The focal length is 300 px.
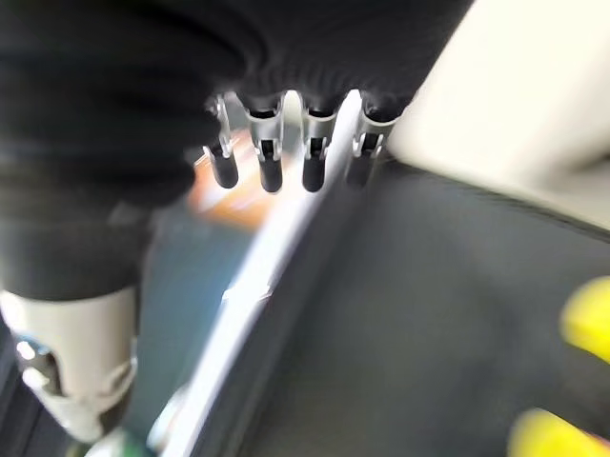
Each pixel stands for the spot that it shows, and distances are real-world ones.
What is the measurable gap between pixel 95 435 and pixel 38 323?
0.186ft

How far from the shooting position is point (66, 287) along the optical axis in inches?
3.05

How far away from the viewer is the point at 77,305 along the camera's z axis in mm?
83

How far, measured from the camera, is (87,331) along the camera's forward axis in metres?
0.09

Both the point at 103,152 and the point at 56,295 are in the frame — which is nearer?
the point at 103,152

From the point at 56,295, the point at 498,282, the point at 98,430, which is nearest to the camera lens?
the point at 56,295

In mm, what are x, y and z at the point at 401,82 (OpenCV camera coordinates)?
(26, -38, 70)

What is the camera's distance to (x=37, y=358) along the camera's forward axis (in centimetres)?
8.9

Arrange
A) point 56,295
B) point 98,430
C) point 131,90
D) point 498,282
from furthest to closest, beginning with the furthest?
point 498,282
point 98,430
point 56,295
point 131,90

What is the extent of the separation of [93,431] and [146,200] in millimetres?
99

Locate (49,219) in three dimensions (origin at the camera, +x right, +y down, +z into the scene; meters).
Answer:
(-0.048, -0.005, 0.060)

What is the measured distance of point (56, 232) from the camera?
0.06 m

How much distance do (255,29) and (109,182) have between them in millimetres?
39

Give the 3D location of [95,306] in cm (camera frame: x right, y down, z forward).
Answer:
(-5.6, 1.8, 8.6)

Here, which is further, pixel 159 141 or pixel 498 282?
pixel 498 282

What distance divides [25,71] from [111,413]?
11.5 centimetres

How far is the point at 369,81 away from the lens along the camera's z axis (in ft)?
0.23

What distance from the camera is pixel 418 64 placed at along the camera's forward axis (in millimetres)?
66

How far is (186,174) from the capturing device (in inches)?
2.65

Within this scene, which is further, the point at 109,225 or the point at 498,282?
the point at 498,282

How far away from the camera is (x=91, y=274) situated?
76 mm

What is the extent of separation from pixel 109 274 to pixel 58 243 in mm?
15

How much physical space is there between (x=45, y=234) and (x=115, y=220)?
14 millimetres
